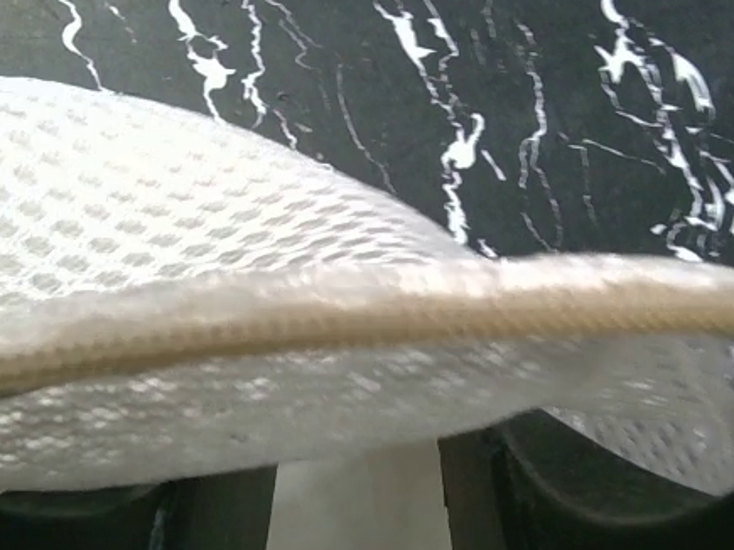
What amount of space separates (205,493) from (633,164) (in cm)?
21.9

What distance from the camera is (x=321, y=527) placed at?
0.635ft

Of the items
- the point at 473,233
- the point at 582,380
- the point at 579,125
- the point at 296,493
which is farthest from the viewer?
the point at 579,125

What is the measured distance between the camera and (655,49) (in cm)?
27.5

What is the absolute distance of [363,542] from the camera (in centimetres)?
19.8

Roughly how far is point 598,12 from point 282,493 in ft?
0.66

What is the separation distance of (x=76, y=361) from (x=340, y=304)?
2.1 cm

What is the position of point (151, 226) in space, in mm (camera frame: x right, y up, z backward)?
(-28, 6, -96)

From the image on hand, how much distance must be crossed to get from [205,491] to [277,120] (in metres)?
0.13

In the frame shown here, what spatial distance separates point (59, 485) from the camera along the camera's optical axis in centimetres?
6.9

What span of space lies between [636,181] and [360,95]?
0.11m

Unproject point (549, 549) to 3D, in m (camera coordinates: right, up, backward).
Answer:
(0.015, -0.023, -0.062)

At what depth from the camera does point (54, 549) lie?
0.05 m

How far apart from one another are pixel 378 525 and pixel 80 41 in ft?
0.49

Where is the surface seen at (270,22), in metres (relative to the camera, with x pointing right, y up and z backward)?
(-0.027, 0.072, -0.206)

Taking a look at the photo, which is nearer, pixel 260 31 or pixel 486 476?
pixel 486 476

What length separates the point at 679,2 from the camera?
0.28m

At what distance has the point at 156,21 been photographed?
0.627 feet

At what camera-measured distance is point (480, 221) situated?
23.0 cm

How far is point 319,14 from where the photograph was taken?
0.21m

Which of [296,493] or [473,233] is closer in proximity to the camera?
[296,493]

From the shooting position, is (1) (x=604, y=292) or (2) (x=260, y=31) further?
(2) (x=260, y=31)

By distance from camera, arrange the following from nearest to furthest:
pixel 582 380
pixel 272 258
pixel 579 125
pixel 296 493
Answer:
pixel 582 380 < pixel 272 258 < pixel 296 493 < pixel 579 125
